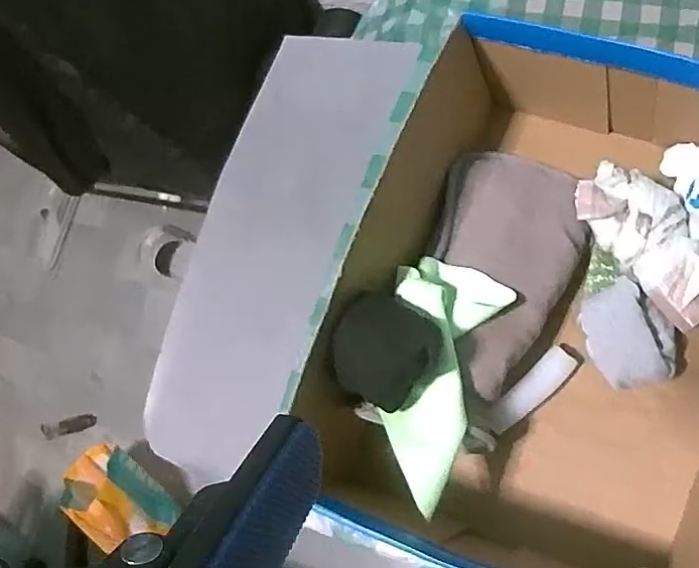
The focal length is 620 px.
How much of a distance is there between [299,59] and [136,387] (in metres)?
1.111

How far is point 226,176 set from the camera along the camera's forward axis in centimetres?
53.8

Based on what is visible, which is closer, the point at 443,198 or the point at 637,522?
the point at 637,522

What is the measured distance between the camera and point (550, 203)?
0.390 meters

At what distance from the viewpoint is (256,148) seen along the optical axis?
1.757ft

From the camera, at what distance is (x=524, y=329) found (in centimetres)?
35.9

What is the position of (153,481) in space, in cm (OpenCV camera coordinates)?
(-43.1, 40.6, 121.5)

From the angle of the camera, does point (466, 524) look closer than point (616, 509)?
No

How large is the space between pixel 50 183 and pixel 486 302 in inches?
71.34

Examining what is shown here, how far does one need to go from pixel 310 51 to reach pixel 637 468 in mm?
444

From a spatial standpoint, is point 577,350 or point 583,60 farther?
point 577,350

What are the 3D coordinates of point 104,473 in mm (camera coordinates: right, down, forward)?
(-530, 384, 1178)

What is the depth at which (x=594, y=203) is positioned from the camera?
34.2 centimetres

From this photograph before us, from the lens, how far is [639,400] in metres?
0.357

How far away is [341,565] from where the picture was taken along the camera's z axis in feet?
3.593

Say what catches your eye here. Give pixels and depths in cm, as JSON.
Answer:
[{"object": "light green cloth", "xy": [445, 372], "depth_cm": 34.3}, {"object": "grey sock", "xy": [626, 334], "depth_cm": 33.5}, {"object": "folded grey towel", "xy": [516, 246], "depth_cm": 37.9}]

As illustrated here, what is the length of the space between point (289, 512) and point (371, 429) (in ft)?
1.044

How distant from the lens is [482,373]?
350 millimetres
